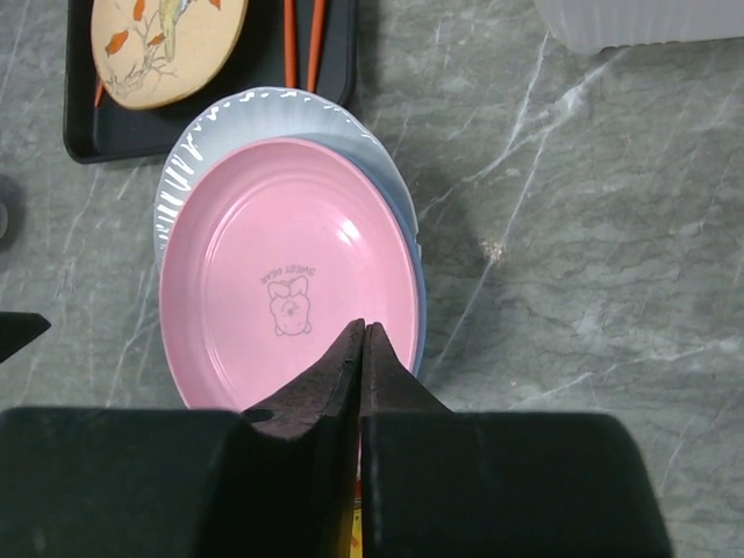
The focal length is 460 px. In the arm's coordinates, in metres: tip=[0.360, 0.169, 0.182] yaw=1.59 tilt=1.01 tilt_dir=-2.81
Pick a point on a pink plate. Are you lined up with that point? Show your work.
Pink plate: pixel (285, 250)
Spot straight below the gripper: (490, 319)
Error right in the image ≈ -0.110 m
Error up in the image ≈ 0.043 m
Image right, in the arm's axes = (cos(yaw), sin(yaw)) = (cos(1.59), sin(1.59)) = (-0.019, 1.000)
Image up, in the arm's axes = (-sin(yaw), cos(yaw)) = (-1.000, -0.019)
Move = error right × image right + error up × image up = -0.110 × (-0.019, 1.000) + 0.043 × (-1.000, -0.019) = (-0.041, -0.111) m
Target = tip + move = (0.360, 0.169) + (-0.041, -0.111) = (0.319, 0.058) m
Length of the move = √((-0.041)² + (-0.111)²) = 0.118 m
Lined up (within 0.02 m)? 0.118 ≥ 0.02, so no
